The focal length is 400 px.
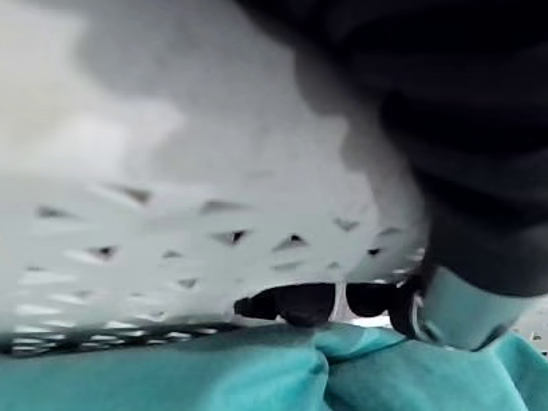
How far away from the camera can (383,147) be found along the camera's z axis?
6.8 centimetres

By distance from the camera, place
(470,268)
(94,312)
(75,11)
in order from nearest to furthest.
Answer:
(75,11) < (470,268) < (94,312)

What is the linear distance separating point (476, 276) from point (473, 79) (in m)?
0.043

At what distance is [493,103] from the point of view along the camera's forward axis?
0.049 m

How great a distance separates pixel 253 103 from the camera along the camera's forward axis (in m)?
0.064

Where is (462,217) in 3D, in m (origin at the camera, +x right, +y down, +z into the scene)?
(0.031, 0.002, 0.065)

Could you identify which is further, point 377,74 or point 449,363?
point 449,363

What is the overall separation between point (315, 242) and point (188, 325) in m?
0.047

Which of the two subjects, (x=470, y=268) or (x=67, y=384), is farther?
(x=67, y=384)

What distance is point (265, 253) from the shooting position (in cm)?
8.7

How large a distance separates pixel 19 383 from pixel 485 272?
0.399ft

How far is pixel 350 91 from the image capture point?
65 mm

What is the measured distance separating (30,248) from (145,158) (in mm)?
30

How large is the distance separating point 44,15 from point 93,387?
94 millimetres

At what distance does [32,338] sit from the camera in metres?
0.108

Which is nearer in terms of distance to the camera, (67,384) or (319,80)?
(319,80)

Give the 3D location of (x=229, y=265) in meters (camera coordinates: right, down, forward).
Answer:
(-0.010, 0.013, 0.088)

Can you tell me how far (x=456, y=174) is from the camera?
5.9 centimetres

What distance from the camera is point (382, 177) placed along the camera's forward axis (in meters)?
0.072

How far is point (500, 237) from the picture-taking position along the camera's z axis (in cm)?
6.3

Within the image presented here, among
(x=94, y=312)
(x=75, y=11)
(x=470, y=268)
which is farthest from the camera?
(x=94, y=312)

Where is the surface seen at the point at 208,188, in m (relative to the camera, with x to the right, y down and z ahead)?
(-0.011, -0.003, 0.069)

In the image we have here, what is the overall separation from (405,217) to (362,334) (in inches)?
1.97
